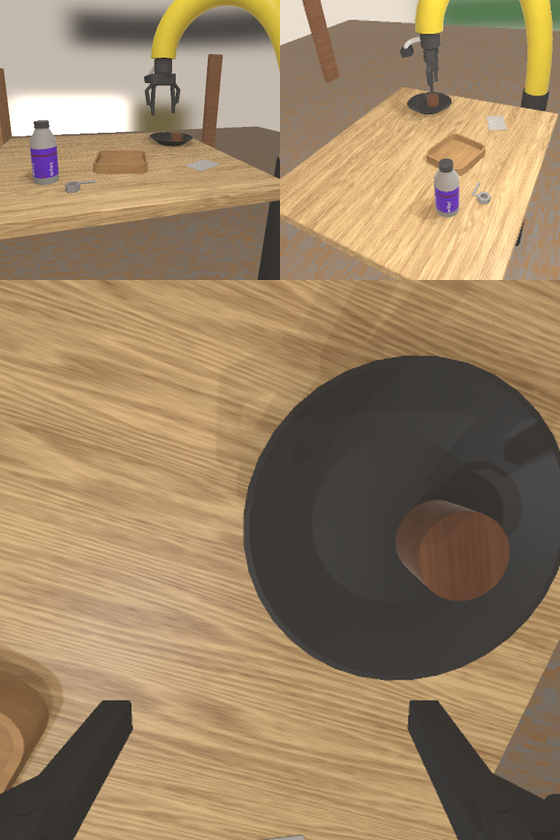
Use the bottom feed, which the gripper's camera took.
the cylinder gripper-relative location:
right: 8.0 cm, then up: 2.9 cm, then forward: 7.7 cm
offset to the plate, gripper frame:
right: 4.4 cm, then up: 4.8 cm, then forward: 10.9 cm
